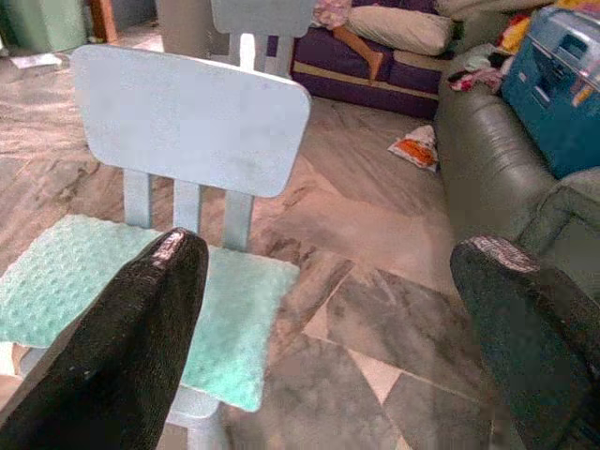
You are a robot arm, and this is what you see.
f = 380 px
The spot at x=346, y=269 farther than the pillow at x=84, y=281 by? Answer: 568 mm
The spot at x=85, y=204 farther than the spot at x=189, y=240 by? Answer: 1039 mm
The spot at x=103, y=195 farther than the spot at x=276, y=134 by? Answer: 638 mm
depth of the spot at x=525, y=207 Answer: 765 mm
